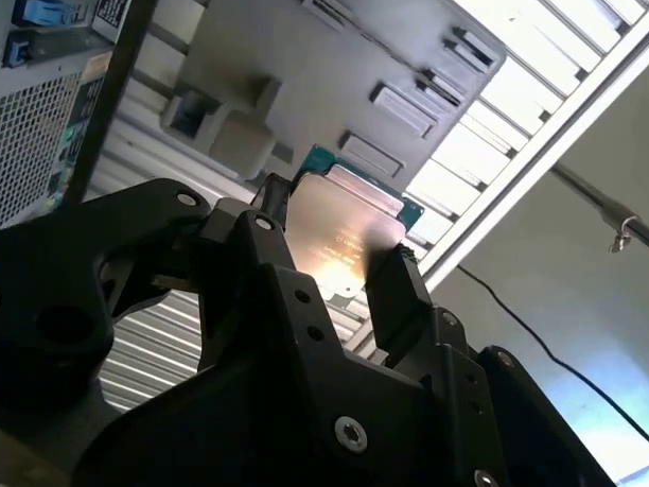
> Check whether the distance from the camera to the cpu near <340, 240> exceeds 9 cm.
Yes
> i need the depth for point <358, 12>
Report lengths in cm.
Roughly 31.5 cm.
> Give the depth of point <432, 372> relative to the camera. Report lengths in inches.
Looks like 3.7 in.
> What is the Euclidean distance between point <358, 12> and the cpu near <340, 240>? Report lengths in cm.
Close to 24.7 cm.
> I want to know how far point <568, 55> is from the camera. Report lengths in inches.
It's about 13.4 in away.
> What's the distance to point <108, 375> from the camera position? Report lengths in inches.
20.8 in, roughly.
